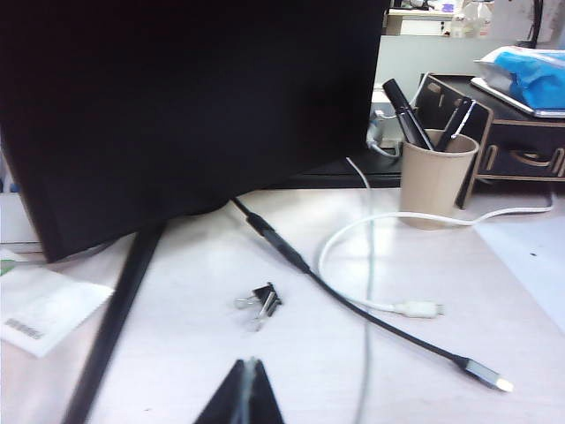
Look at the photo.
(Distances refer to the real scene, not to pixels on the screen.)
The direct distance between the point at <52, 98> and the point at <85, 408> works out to 193 mm.
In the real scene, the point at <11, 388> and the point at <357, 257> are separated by 289 mm, point to point.
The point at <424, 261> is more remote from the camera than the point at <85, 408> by 145 mm.
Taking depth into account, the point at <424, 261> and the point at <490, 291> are 62 mm apart.
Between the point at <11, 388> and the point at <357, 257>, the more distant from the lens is the point at <357, 257>.
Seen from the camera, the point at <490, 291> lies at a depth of 357 mm.
